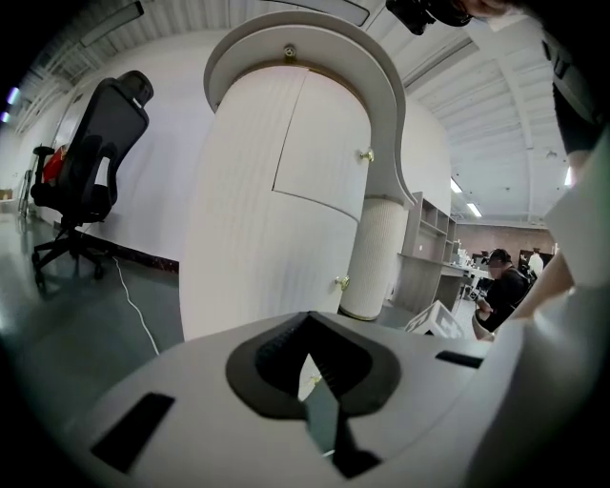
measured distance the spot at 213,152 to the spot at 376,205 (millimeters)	784
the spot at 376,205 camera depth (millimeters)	735
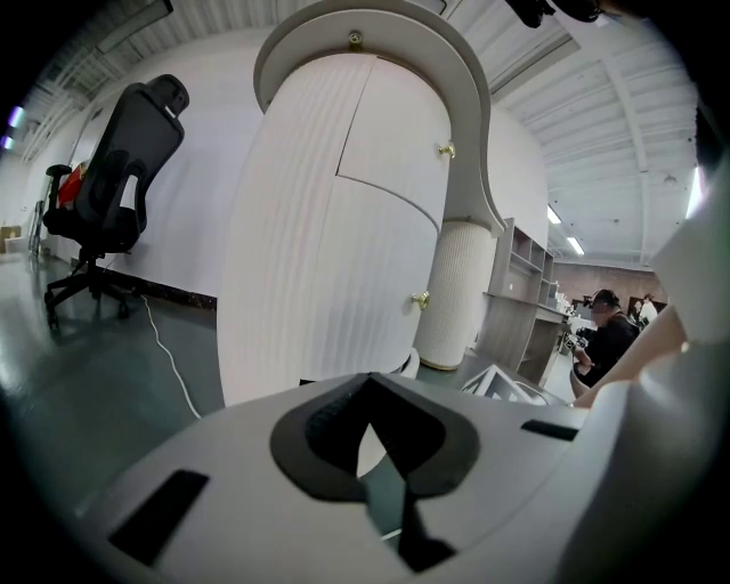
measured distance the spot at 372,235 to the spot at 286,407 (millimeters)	156
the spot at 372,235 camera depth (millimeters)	169
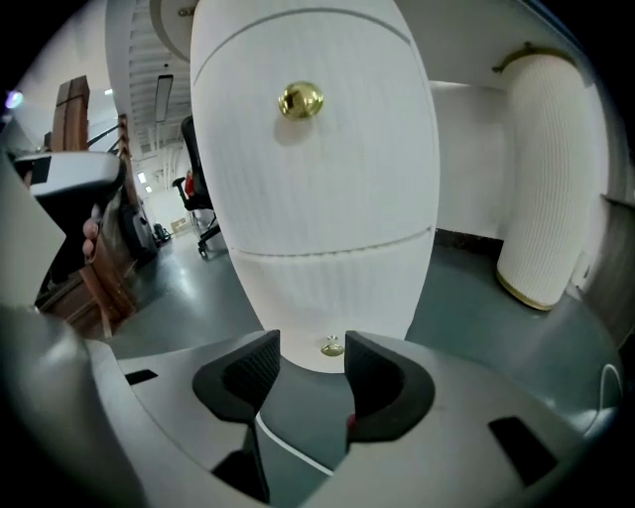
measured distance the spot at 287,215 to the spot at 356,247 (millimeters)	62
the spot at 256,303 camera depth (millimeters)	188
